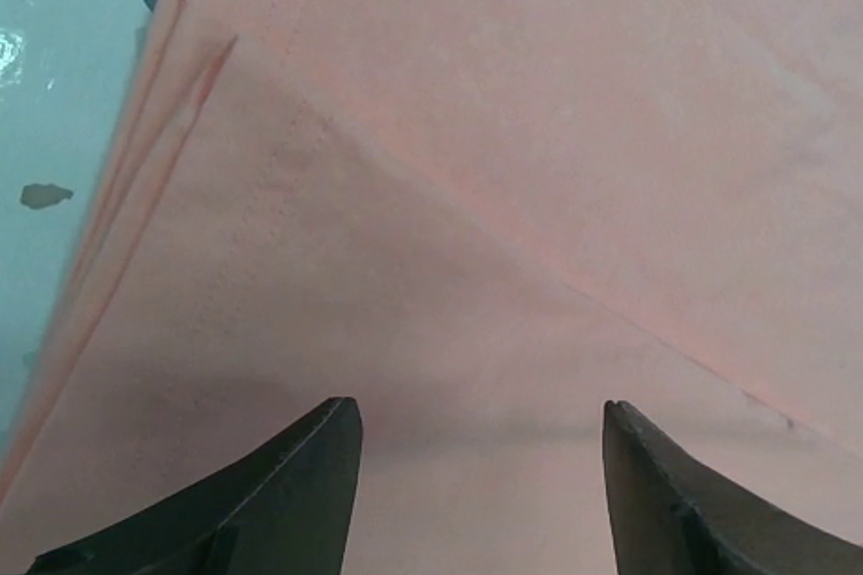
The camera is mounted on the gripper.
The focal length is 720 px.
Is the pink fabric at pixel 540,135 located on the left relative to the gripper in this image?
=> No
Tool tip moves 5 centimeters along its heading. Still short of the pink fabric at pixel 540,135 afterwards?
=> Yes
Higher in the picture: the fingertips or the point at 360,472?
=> The fingertips
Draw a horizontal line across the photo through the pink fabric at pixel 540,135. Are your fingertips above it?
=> No
